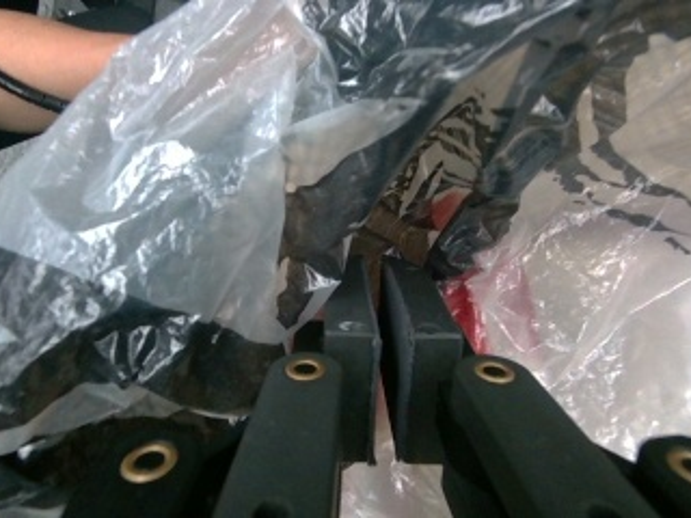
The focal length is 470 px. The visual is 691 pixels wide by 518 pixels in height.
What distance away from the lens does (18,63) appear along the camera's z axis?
1.086 ft

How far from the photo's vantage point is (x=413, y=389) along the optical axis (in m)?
0.078

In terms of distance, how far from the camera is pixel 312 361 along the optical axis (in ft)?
0.240

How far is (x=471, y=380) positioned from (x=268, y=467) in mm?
32

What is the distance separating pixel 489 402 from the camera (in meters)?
0.065

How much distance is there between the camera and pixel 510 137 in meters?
0.108

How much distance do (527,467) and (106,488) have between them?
0.157 ft

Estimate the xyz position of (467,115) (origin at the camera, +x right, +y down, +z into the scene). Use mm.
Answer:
(23, -27, 89)

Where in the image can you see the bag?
[160,195]

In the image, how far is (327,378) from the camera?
6.9cm

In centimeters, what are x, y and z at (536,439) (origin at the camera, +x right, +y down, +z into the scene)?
(2.3, 2.2, 5.8)

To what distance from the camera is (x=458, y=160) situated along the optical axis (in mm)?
115

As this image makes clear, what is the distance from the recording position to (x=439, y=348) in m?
0.077
